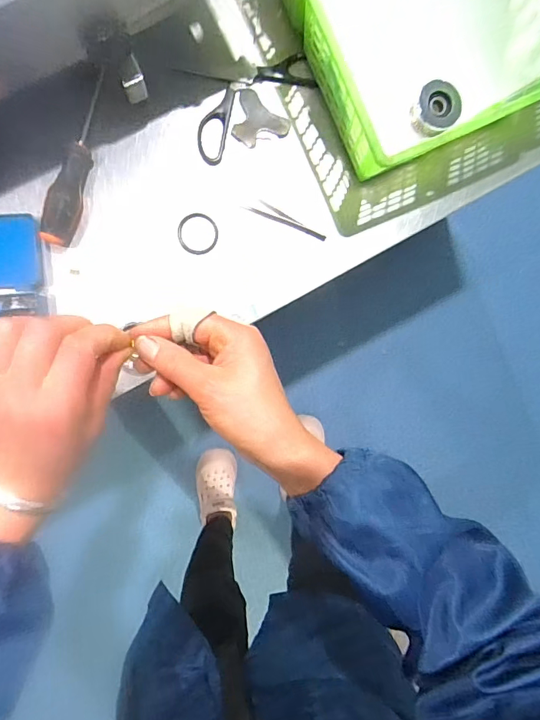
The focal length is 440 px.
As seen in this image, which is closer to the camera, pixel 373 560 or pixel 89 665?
pixel 373 560

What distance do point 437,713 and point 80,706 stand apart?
122.7 cm

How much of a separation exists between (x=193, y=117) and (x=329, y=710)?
622 mm

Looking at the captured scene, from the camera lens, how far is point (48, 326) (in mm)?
255

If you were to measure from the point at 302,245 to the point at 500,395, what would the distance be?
101.5 centimetres

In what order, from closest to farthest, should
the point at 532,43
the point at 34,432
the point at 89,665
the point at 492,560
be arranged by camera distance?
the point at 34,432 < the point at 492,560 < the point at 532,43 < the point at 89,665

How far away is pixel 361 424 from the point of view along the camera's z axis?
1.227m

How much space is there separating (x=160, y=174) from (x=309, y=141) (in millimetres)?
162

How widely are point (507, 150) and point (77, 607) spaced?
136.1 cm

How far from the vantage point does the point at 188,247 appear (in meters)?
0.457

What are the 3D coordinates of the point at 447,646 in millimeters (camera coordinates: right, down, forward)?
(114, 184, 283)

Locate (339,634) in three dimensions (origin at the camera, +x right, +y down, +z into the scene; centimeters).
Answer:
(8.9, 35.2, 56.2)

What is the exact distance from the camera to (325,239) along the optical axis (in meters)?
0.466

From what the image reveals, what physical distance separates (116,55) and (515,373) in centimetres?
116.5

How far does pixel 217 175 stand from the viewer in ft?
1.506

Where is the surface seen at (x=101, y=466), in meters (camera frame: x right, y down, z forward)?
(-0.444, 0.281, 1.160)

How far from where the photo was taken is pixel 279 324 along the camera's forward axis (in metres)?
1.194

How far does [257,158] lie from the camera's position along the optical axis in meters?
0.463

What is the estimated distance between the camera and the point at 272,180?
0.467m

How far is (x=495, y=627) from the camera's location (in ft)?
0.911

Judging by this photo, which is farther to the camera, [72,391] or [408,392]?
[408,392]

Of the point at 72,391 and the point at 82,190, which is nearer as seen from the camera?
the point at 72,391

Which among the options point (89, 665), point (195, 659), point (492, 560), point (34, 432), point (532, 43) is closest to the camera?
point (34, 432)
